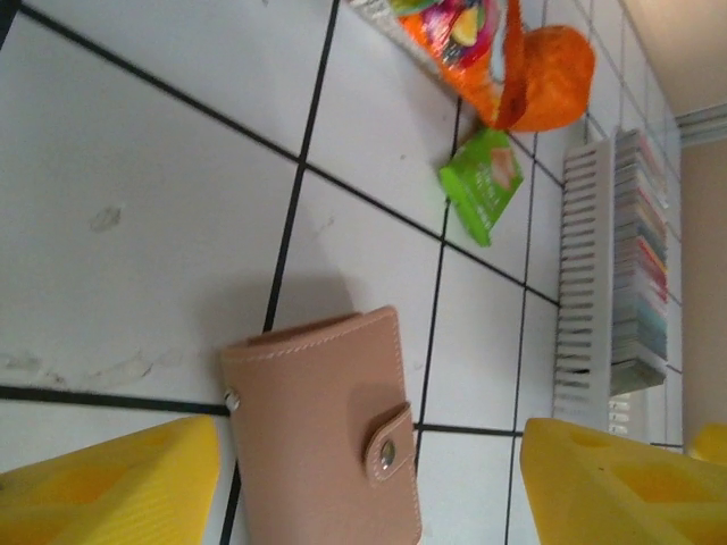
(1) Which side of the white tray at 585,284 do I nudge, left or right, so it ends up farther from the middle of the image?
(A) left (B) right
Solution: A
(2) To centre the white tray at 585,284 in the shot, which way should the camera pan, right or left?
(A) right (B) left
Solution: A
(3) If the goal is to get the credit cards at 642,273 nearer the photo's vertical midline, should I tap its left or right side?
(A) left (B) right
Solution: B
(4) If the credit cards at 642,273 were slid left in the camera's view with the gripper held still, would the two get closer?
(A) yes (B) no
Solution: A
